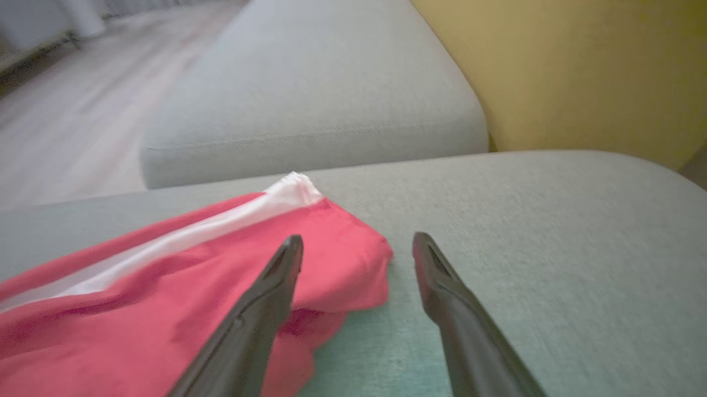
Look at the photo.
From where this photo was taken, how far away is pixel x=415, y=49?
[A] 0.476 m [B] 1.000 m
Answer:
[A]
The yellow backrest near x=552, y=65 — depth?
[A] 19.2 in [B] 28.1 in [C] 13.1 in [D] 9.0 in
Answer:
[C]
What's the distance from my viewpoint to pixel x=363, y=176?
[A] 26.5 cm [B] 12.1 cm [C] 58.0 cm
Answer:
[A]
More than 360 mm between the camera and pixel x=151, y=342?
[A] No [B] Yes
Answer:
[A]
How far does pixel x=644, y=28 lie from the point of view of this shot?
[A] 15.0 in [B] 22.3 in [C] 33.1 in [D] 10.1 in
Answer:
[D]
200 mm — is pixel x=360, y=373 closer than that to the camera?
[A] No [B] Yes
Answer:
[B]
